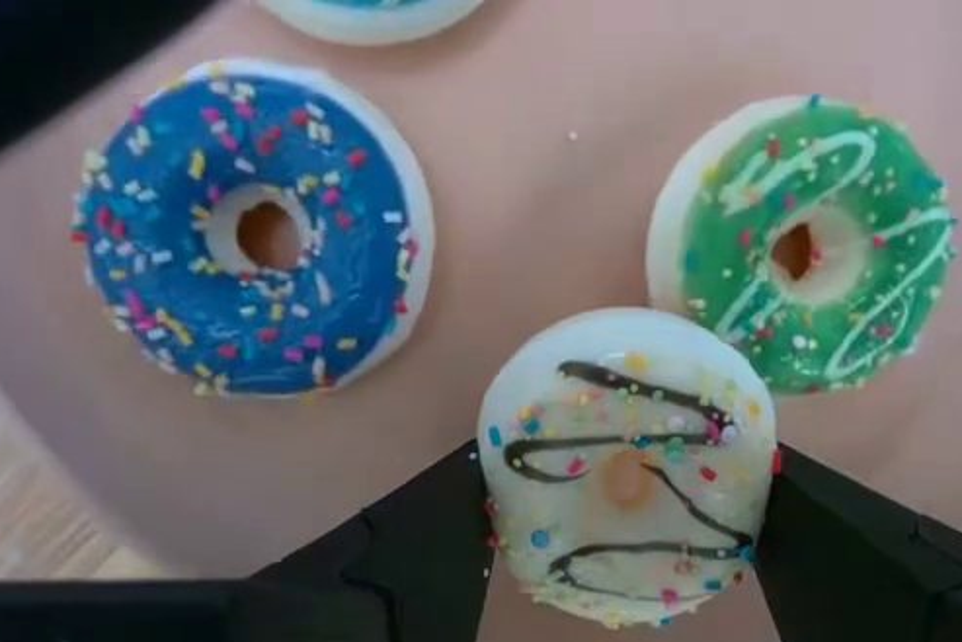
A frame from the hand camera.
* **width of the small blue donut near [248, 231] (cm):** 4.7
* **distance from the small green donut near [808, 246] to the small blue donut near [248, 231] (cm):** 8.8
